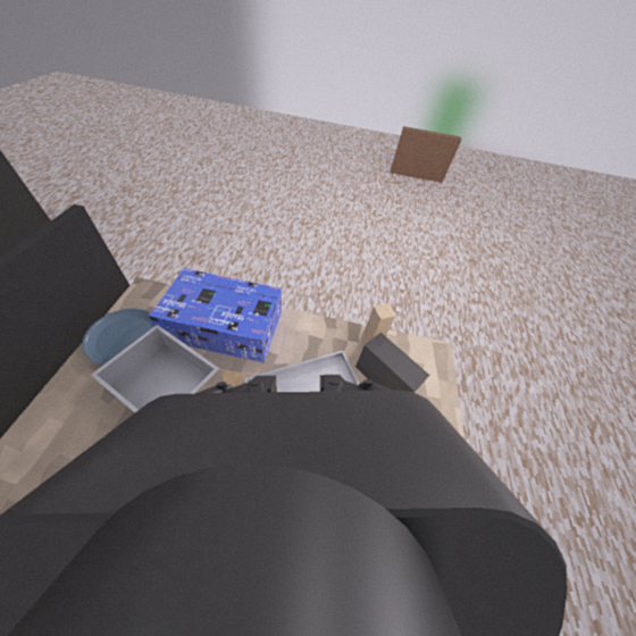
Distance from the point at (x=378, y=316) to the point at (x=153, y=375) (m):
0.437
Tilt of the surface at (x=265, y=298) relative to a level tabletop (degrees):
0
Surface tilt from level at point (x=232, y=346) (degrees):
90
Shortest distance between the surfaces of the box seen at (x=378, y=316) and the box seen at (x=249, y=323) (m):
0.190
